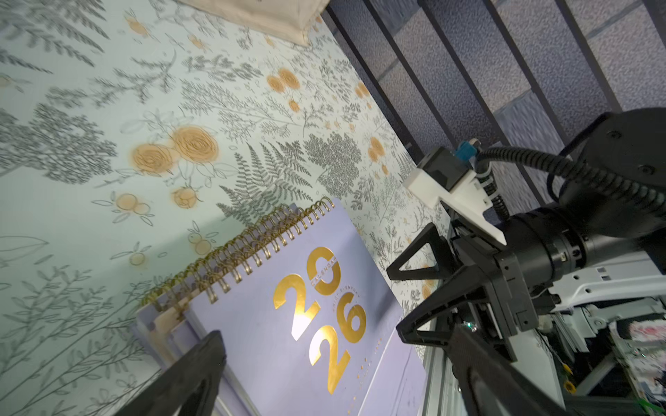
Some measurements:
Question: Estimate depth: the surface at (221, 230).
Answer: ~21.6 cm

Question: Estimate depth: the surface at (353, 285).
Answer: ~20.7 cm

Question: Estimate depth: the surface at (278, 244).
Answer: ~16.9 cm

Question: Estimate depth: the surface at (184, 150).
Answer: ~22.1 cm

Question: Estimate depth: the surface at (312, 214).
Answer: ~20.3 cm

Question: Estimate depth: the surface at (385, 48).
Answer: ~60.2 cm

